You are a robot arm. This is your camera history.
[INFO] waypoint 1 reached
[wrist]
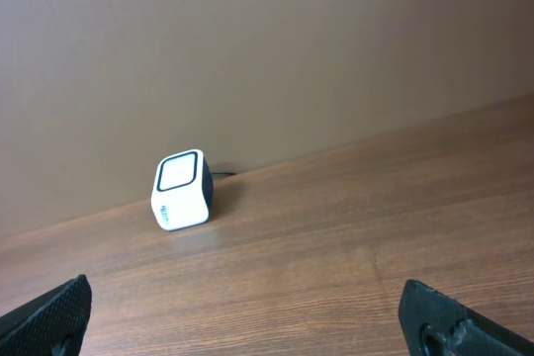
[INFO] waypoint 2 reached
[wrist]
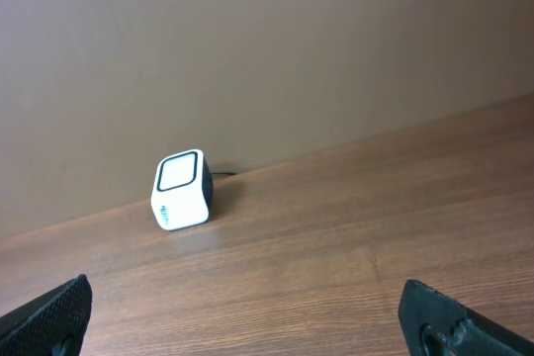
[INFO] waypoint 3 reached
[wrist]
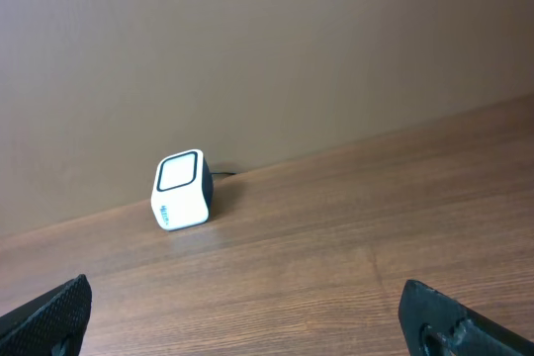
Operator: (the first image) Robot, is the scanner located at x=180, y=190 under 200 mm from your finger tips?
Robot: no
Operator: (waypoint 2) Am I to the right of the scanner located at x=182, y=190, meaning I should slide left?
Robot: yes
